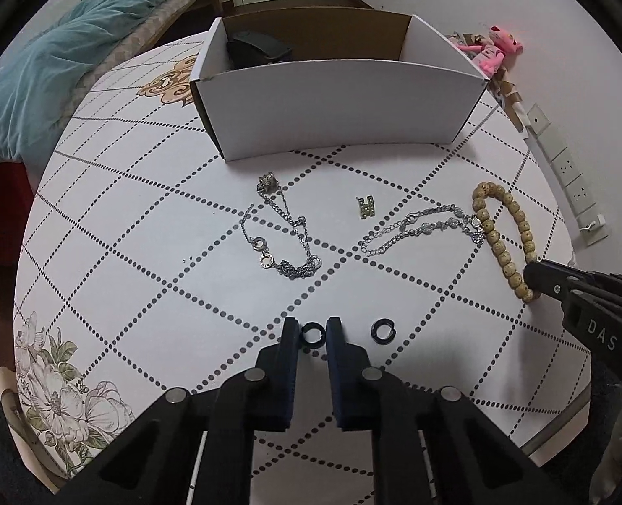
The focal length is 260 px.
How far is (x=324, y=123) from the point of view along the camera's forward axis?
0.147 m

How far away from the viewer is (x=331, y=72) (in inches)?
4.31

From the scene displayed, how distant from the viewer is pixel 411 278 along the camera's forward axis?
0.140m

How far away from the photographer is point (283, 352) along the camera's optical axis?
93 millimetres

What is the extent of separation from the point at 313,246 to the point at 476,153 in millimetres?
166

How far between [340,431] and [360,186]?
0.478 ft

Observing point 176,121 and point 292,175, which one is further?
point 176,121

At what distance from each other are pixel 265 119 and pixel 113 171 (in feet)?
0.487

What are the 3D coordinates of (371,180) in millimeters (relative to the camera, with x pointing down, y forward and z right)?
(-47, 161, 40)

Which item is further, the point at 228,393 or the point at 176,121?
the point at 176,121

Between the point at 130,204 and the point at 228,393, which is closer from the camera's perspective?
the point at 228,393

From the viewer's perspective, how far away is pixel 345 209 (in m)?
0.154

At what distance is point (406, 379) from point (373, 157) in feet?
0.472

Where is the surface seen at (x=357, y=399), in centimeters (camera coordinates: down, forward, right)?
(4.6, 7.0, 1.5)

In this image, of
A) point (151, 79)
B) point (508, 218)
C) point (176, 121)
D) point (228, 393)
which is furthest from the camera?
point (151, 79)

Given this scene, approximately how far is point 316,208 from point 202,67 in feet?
0.356

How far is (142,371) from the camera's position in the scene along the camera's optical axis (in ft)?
0.387

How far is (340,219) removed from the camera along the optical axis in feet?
0.497

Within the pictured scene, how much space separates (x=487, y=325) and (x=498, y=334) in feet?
0.039

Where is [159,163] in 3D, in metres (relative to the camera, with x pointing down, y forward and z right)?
(-0.070, 0.168, -0.118)

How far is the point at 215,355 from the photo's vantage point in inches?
4.88

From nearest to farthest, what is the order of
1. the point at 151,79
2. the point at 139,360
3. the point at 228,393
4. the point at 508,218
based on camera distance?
1. the point at 228,393
2. the point at 139,360
3. the point at 508,218
4. the point at 151,79

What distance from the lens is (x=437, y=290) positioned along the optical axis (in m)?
0.137
